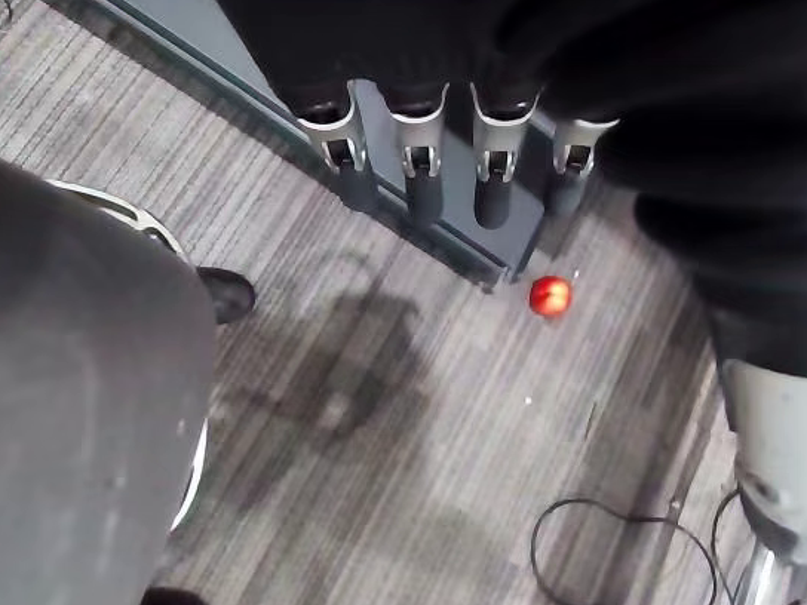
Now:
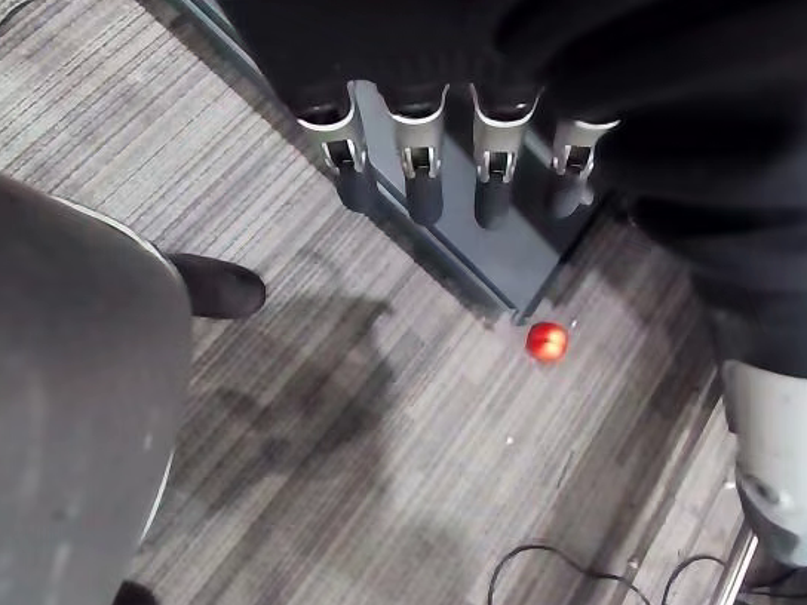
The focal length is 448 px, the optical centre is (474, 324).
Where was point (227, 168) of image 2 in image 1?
[192, 172]
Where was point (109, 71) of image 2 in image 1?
[57, 96]
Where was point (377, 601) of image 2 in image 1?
[420, 574]
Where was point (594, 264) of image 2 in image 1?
[588, 209]
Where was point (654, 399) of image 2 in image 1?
[674, 337]
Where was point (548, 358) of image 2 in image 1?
[554, 312]
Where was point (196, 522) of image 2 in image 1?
[229, 524]
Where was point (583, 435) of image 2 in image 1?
[604, 384]
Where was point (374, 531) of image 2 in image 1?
[406, 509]
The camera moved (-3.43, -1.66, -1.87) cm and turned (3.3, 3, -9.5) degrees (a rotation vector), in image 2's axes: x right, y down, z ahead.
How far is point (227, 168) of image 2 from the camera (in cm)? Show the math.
In image 1: (192, 172)
Lens distortion: small
Corrected for the turn = (192, 172) rotated by (-3.3, -3, 9.5) degrees = (192, 149)
Disparity in x = 192 - 227 = -35 px
Pixels from centre = 192 - 474 = -282 px
Depth = (focal length · move right - pixels from centre · move ahead) / disparity = (448 · (-3.43) - (-282) · (-1.87)) / (-35) = (-1536.64 - 527.34) / (-35) = -2063.98 / (-35) = 59.0 cm
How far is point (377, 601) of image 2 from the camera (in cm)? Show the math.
In image 1: (420, 574)
Lens distortion: small
Corrected for the turn = (420, 574) rotated by (-3.3, -3, 9.5) degrees = (349, 597)
Disparity in x = 349 - 377 = -28 px
Pixels from centre = 349 - 474 = -125 px
Depth = (focal length · move right - pixels from centre · move ahead) / disparity = (448 · (-3.43) - (-125) · (-1.87)) / (-28) = (-1536.64 - 233.75) / (-28) = -1770.39 / (-28) = 63.2 cm
